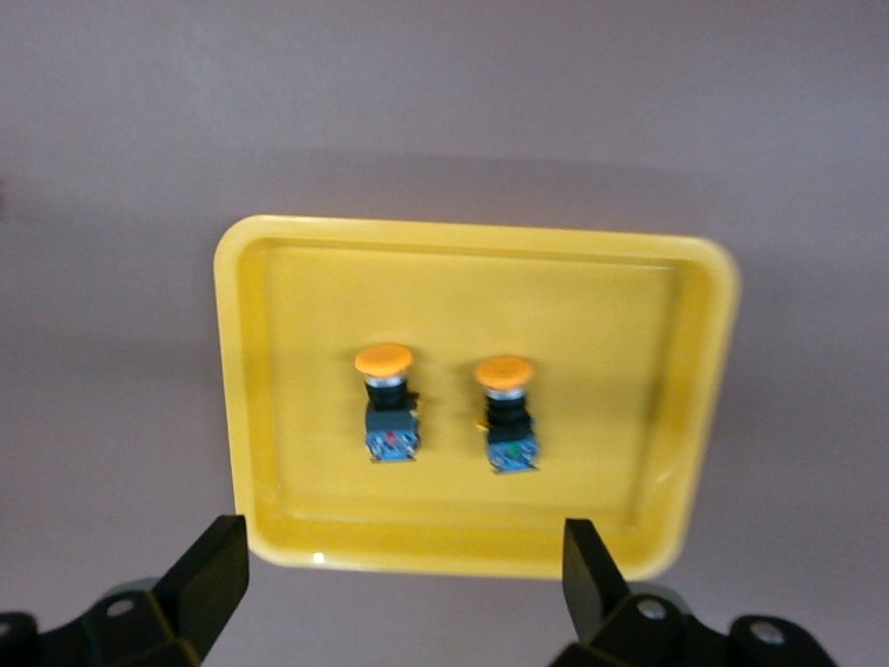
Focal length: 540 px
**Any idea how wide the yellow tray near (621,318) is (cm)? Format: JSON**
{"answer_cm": 33.4}

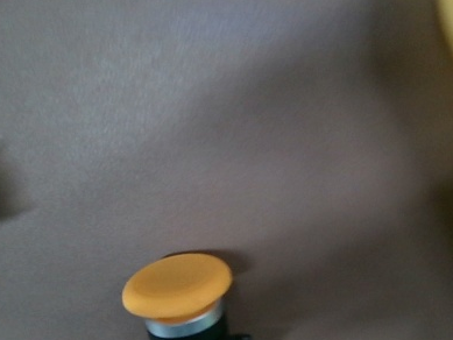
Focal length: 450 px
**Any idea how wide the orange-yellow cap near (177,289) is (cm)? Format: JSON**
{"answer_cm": 3.9}

